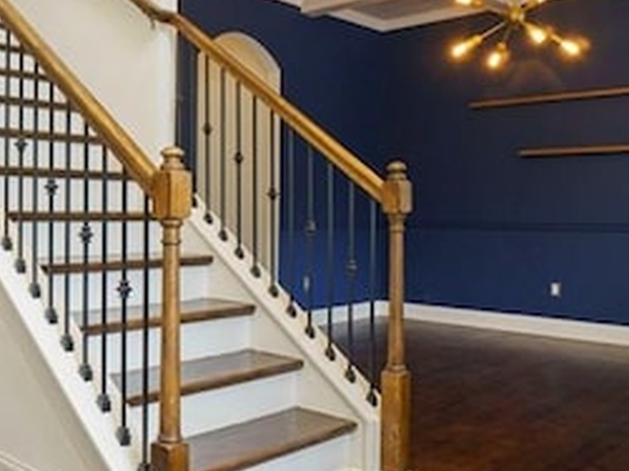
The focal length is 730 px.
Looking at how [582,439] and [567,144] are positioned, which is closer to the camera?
[582,439]

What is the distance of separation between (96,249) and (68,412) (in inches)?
48.9

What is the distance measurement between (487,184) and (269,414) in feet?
14.8

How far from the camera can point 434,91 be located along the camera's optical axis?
7.21 metres

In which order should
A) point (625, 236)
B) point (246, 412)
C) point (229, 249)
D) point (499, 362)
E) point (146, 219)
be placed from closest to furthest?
point (146, 219) < point (246, 412) < point (229, 249) < point (499, 362) < point (625, 236)

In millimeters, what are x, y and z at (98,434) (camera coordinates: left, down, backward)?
(644, 595, -2089)

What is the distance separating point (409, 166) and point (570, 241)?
1546 millimetres

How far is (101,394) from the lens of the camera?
220 cm

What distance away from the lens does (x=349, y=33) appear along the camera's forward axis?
7.11 meters

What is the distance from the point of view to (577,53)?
6409 mm

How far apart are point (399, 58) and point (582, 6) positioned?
159 centimetres

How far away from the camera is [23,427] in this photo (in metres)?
2.32

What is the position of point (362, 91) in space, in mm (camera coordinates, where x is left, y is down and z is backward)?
(-392, -1394, -7270)

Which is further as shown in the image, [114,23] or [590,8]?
[590,8]

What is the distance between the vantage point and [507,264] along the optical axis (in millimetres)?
6829

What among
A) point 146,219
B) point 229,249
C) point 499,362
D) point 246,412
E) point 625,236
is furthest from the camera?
point 625,236

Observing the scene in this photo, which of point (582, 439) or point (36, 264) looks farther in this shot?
point (582, 439)

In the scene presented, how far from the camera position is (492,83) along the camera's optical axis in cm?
692

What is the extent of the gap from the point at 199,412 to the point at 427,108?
5154mm

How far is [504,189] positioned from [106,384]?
5.21 m

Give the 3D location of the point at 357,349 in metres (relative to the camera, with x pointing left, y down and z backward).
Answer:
(-0.24, 0.78, -5.20)

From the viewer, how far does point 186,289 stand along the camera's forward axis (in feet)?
10.8

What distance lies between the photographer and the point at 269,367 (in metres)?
2.92
